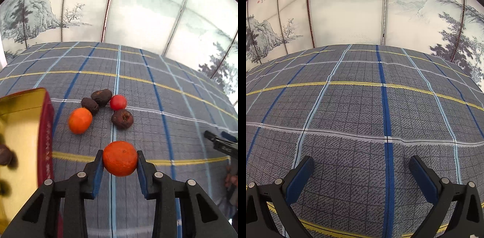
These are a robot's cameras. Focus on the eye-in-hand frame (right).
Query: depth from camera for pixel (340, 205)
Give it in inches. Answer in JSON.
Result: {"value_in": 3.2}
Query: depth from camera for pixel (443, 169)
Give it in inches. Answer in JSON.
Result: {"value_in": 3.9}
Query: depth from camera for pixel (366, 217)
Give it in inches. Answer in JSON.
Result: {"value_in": 2.9}
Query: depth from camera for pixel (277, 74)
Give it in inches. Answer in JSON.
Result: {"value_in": 10.0}
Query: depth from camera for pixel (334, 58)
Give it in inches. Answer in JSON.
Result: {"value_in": 11.2}
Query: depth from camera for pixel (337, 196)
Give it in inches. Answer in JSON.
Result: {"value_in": 3.4}
